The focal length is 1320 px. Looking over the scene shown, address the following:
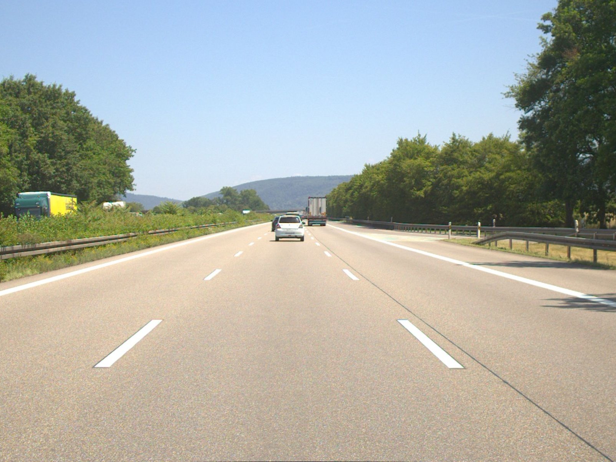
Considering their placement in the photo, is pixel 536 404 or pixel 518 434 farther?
pixel 536 404

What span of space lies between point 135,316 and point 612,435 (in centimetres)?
1157

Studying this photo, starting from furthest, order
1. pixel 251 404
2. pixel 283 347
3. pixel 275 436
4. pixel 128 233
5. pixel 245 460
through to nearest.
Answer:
1. pixel 128 233
2. pixel 283 347
3. pixel 251 404
4. pixel 275 436
5. pixel 245 460

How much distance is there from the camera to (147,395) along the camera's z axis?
36.7ft

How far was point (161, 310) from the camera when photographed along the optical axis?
20.7 m

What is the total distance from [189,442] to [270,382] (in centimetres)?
324

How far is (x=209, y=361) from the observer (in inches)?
543

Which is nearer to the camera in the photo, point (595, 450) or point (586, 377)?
point (595, 450)

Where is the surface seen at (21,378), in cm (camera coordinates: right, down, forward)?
(-266, 136, 1225)

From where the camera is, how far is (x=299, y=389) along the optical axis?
11457 mm

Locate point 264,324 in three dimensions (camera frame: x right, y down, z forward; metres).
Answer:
(-0.60, 1.29, 18.26)

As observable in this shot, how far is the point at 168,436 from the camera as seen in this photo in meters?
9.07

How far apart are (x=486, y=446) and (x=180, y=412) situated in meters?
2.69

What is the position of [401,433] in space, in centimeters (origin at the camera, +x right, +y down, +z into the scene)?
(65, 140, 921)

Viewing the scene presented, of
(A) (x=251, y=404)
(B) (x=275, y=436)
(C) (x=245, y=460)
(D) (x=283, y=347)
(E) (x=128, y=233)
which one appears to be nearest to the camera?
(C) (x=245, y=460)

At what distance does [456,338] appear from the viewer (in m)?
16.3

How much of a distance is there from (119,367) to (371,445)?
16.0ft

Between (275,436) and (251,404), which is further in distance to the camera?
(251,404)

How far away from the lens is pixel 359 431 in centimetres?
931

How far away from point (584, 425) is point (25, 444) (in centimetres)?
397

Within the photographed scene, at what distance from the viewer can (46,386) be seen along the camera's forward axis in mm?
11676

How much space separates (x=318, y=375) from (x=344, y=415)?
2425mm

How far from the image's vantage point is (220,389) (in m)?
11.7
